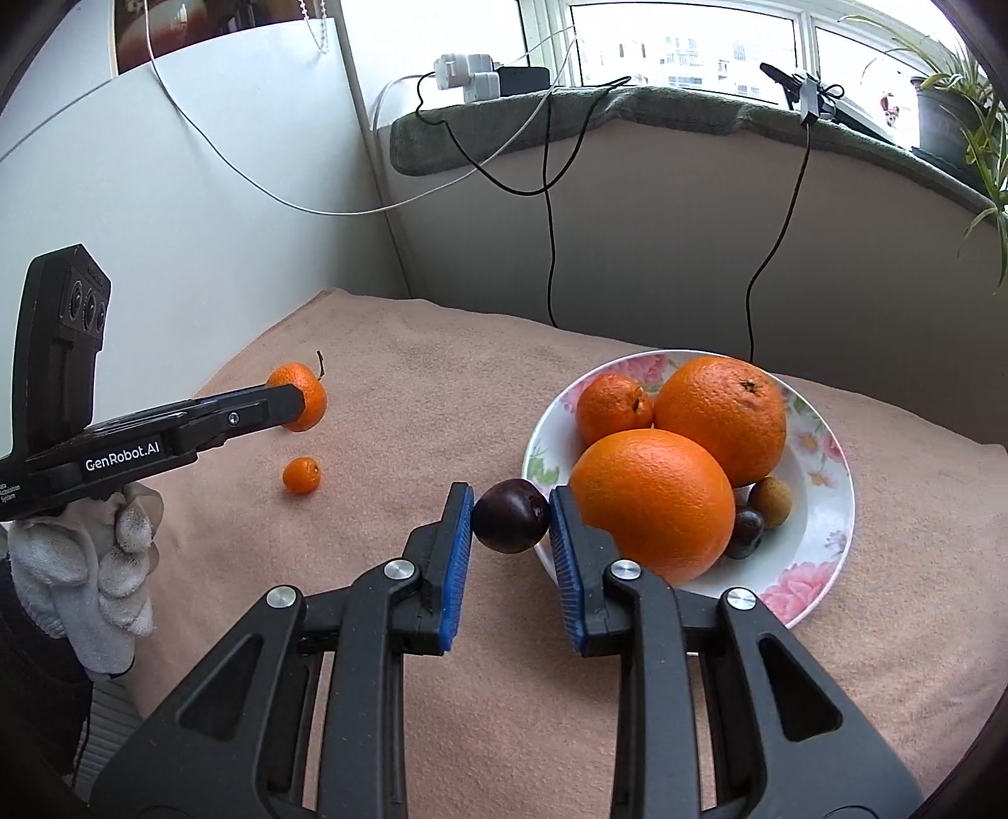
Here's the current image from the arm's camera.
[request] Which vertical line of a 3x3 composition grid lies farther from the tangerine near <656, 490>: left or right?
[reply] Left.
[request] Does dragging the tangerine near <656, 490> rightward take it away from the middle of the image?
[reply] Yes.
